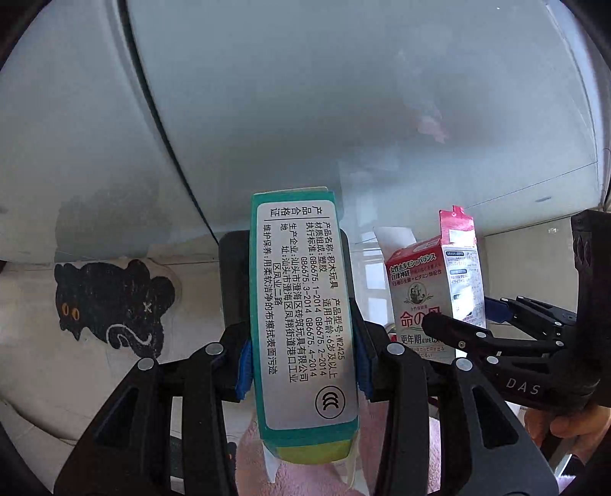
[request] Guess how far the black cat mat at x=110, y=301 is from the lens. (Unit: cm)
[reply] 53
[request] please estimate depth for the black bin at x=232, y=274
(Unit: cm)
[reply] 31
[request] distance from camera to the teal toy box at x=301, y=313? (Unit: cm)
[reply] 9
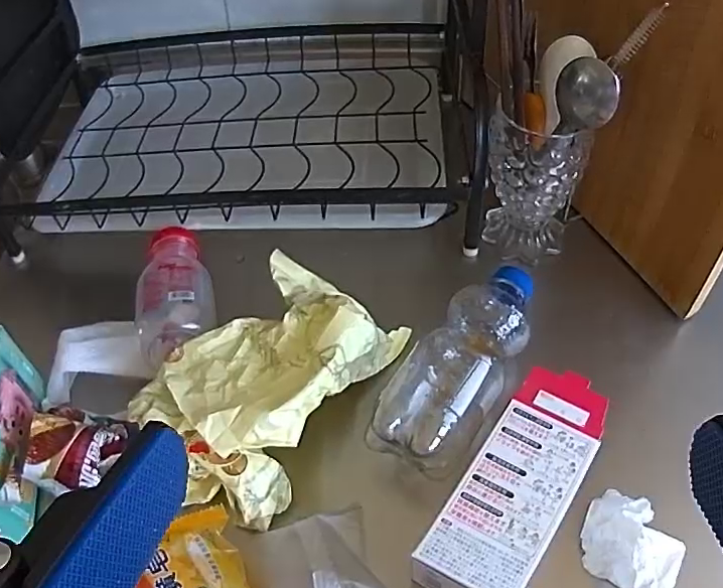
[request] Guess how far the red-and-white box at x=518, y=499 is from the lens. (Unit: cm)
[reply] 30
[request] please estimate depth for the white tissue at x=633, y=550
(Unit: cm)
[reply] 30
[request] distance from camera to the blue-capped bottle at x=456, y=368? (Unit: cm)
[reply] 37
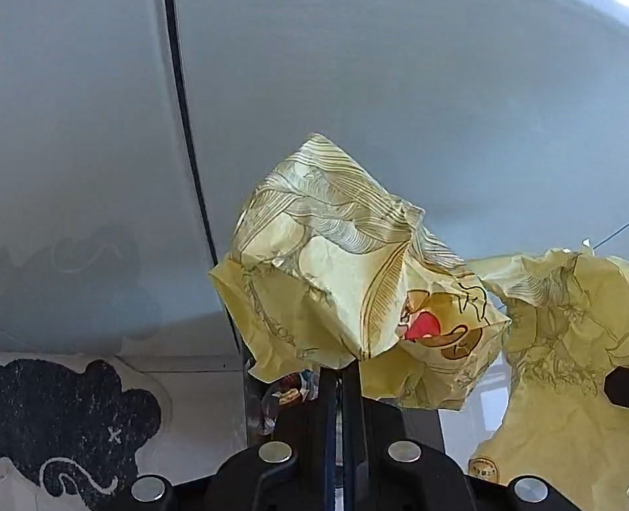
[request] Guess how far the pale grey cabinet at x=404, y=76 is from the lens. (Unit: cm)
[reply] 15
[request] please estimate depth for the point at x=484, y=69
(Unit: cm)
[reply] 15
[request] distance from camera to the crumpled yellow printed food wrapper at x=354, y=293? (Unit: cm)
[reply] 9
